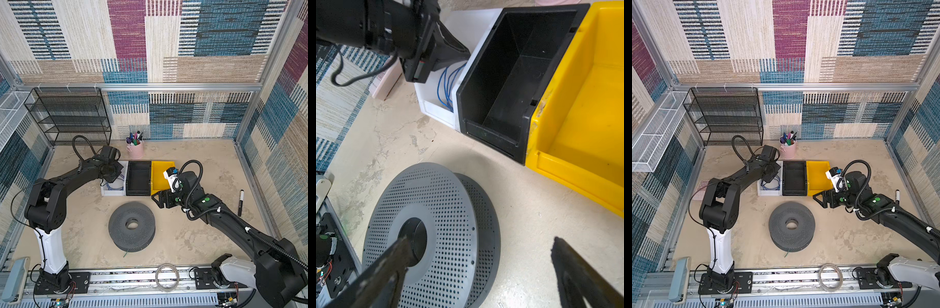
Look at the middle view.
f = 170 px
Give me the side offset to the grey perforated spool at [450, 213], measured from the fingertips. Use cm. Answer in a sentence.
The left-right offset of the grey perforated spool at [450, 213] with respect to the end effector is 3.4 cm to the left.
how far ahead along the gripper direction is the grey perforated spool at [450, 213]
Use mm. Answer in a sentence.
Along the gripper's pointing direction, the grey perforated spool at [450, 213] lies ahead of the fingertips by 95 mm.
